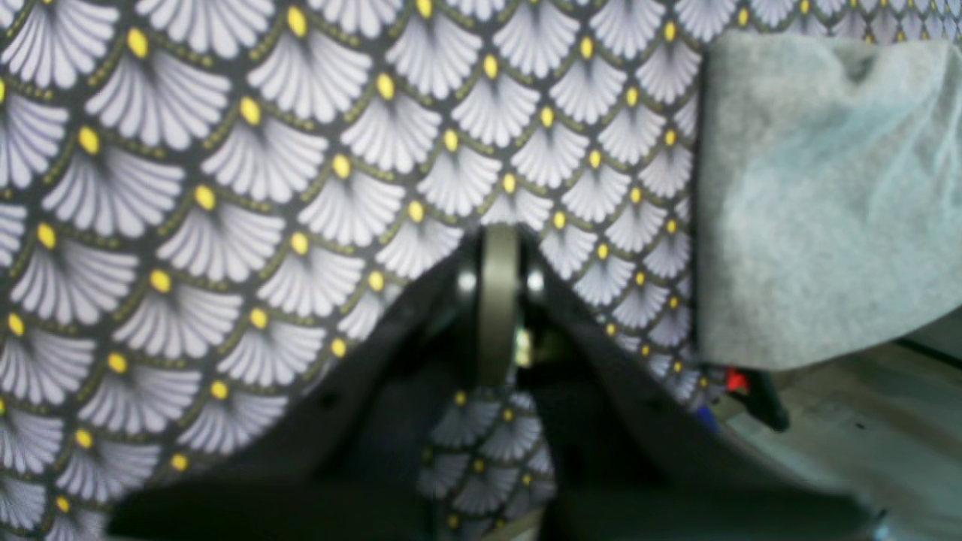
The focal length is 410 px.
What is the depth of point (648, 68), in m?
0.160
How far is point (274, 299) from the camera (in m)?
0.132
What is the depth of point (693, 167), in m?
0.185
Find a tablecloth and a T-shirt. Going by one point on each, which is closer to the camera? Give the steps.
Tablecloth: at (226, 226), depth: about 12.2 cm
T-shirt: at (820, 202), depth: about 19.2 cm
Comparison: 12.2 < 19.2
Answer: tablecloth
